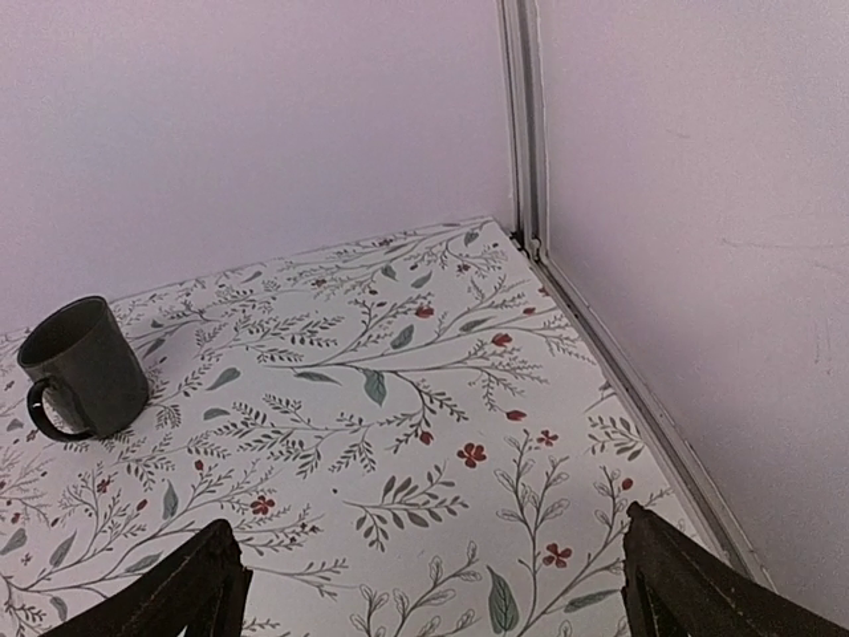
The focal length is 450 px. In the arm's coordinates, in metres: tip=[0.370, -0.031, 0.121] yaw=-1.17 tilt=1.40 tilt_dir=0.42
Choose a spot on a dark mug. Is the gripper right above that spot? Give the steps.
Dark mug: pixel (81, 364)
Where the gripper would land: below the image
Error right in the image ≈ -0.252 m
Error up in the image ≈ 0.144 m
Image right, in the arm's axes = (cos(yaw), sin(yaw)) = (cos(-1.17), sin(-1.17)) = (0.390, -0.921)
Image up, in the arm's axes = (-sin(yaw), cos(yaw)) = (0.921, 0.390)
Move = error right · image right + error up · image up = -0.252 · (0.390, -0.921) + 0.144 · (0.921, 0.390) = (0.034, 0.288) m
New position = tip + move = (0.370, -0.031) + (0.034, 0.288) = (0.404, 0.257) m
Distance to move = √(0.034² + 0.288²) = 0.290 m
Lined up (within 0.02 m)? 0.290 ≥ 0.02, so no
